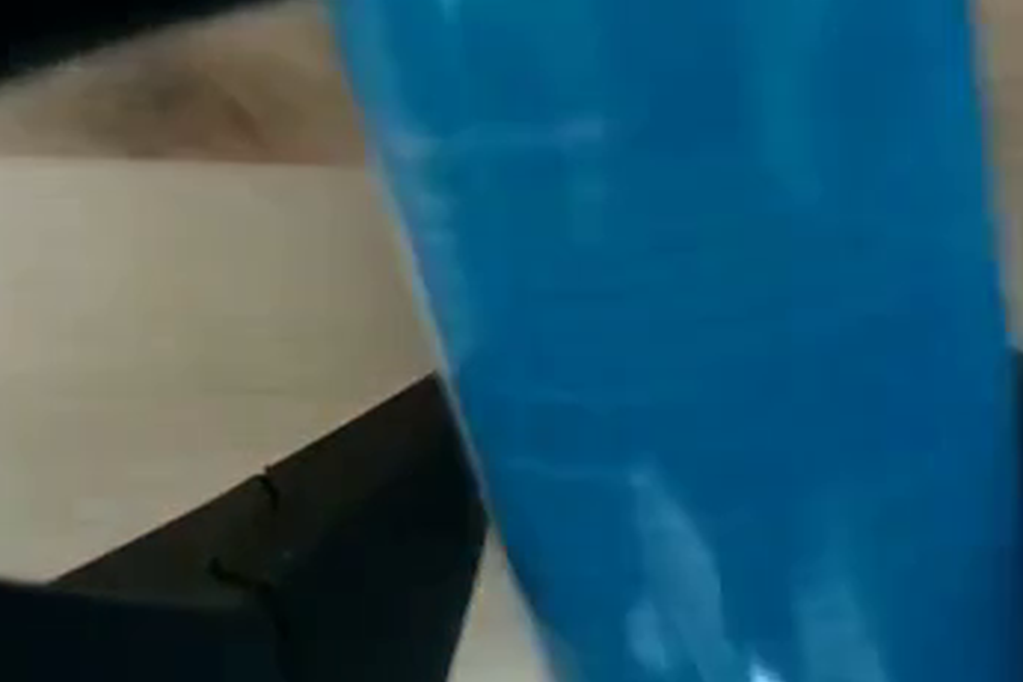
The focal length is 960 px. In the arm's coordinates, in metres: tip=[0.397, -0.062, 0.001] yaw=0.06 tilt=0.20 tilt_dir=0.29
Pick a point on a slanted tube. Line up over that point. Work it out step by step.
Slanted tube: pixel (713, 345)
Where the gripper would land: (744, 402)
Offset right in the picture ≈ -0.012 m
Offset up in the picture ≈ 0.021 m
Picture right, in the arm's axes = (cos(yaw), sin(yaw)) = (cos(0.06), sin(0.06)) = (0.998, 0.060)
Picture up, in the arm's axes = (-sin(yaw), cos(yaw)) = (-0.060, 0.998)
Move = offset right * picture right + offset up * picture up = -0.012 * (0.998, 0.060) + 0.021 * (-0.060, 0.998) = (-0.013, 0.020) m
New position = tip + move = (0.397, -0.062) + (-0.013, 0.020) = (0.384, -0.042) m
Distance to move = sqrt((-0.013)^2 + 0.020^2) = 0.024 m
Already lined up (within 0.02 m)? 0.024 >= 0.02, so no
